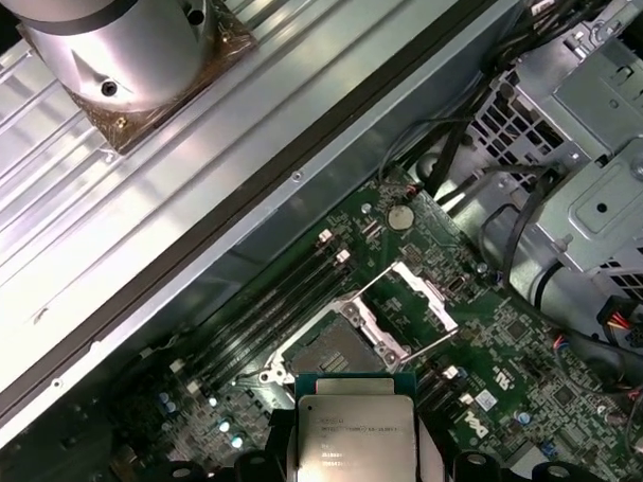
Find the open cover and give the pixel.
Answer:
(421, 299)

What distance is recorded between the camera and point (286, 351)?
12.63 inches

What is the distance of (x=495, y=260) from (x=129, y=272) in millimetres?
308

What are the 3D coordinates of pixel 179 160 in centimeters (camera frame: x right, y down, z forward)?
(-12.7, -7.2, 37.6)

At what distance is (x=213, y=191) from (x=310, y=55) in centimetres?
15.1

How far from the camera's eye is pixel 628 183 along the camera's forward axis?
24.4cm

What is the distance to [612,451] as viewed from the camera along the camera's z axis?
0.300 m

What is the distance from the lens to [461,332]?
1.040ft

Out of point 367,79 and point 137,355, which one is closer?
point 367,79

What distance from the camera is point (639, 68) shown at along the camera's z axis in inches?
9.94

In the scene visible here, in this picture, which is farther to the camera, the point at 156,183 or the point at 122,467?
the point at 156,183

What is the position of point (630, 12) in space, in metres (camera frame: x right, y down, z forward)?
(0.162, -0.120, 0.218)

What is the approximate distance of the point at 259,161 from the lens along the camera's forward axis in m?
0.371

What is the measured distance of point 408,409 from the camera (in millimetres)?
143

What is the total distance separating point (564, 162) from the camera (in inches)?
10.58

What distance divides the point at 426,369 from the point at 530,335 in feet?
0.277

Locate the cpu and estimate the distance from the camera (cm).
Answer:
(353, 438), 14.3 cm

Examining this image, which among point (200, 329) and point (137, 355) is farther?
point (200, 329)

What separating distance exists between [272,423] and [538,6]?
26.8 centimetres
